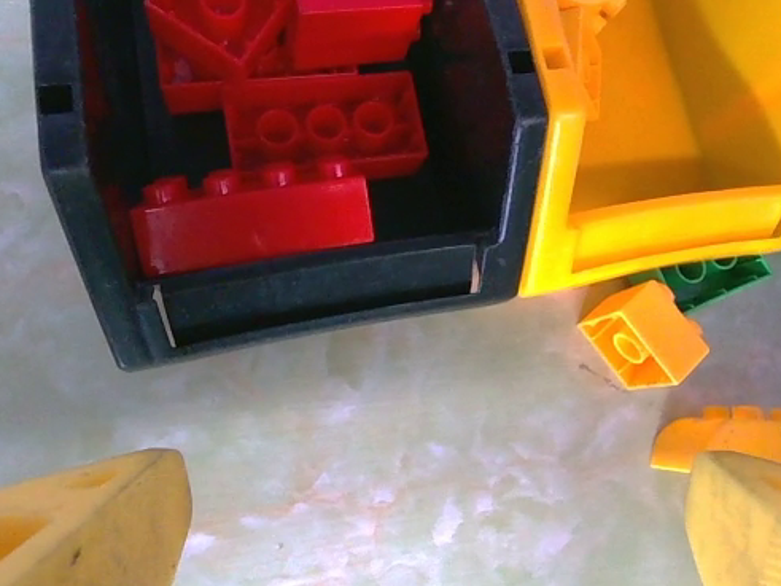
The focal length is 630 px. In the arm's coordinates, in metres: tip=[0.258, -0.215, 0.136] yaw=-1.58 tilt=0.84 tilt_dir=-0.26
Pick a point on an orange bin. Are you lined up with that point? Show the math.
Orange bin: pixel (684, 207)
Spot straight below the gripper: (338, 441)
Error right in the image ≈ 0.105 m
Error up in the image ≈ 0.075 m
Image right, in the arm's axes = (cos(yaw), sin(yaw)) = (cos(-1.58), sin(-1.58)) = (-0.009, -1.000)
Image up, in the arm's axes = (-sin(yaw), cos(yaw)) = (1.000, -0.009)
Move = error right * image right + error up * image up = 0.105 * (-0.009, -1.000) + 0.075 * (1.000, -0.009) = (0.074, -0.106) m
New position = tip + move = (0.258, -0.215) + (0.074, -0.106) = (0.332, -0.321) m
Length of the move = sqrt(0.074^2 + (-0.106)^2) = 0.129 m
Lined up (within 0.02 m)? 0.129 >= 0.02, so no
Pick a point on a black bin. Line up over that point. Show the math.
Black bin: pixel (88, 207)
Spot straight below the gripper: (338, 441)
Error right in the image ≈ -0.067 m
Error up in the image ≈ 0.049 m
Image right, in the arm's axes = (cos(yaw), sin(yaw)) = (cos(-1.58), sin(-1.58)) = (-0.009, -1.000)
Image up, in the arm's axes = (-sin(yaw), cos(yaw)) = (1.000, -0.009)
Move = error right * image right + error up * image up = -0.067 * (-0.009, -1.000) + 0.049 * (1.000, -0.009) = (0.050, 0.067) m
New position = tip + move = (0.258, -0.215) + (0.050, 0.067) = (0.308, -0.148) m
Length of the move = sqrt(0.050^2 + 0.067^2) = 0.084 m
Already lined up (within 0.02 m)? 0.084 >= 0.02, so no
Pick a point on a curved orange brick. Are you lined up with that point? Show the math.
Curved orange brick: pixel (748, 430)
Spot straight below the gripper: (338, 441)
Error right in the image ≈ 0.134 m
Error up in the image ≈ 0.004 m
Image right, in the arm's axes = (cos(yaw), sin(yaw)) = (cos(-1.58), sin(-1.58)) = (-0.009, -1.000)
Image up, in the arm's axes = (-sin(yaw), cos(yaw)) = (1.000, -0.009)
Move = error right * image right + error up * image up = 0.134 * (-0.009, -1.000) + 0.004 * (1.000, -0.009) = (0.003, -0.134) m
New position = tip + move = (0.258, -0.215) + (0.003, -0.134) = (0.261, -0.349) m
Length of the move = sqrt(0.003^2 + (-0.134)^2) = 0.134 m
Lined up (within 0.02 m)? 0.134 >= 0.02, so no
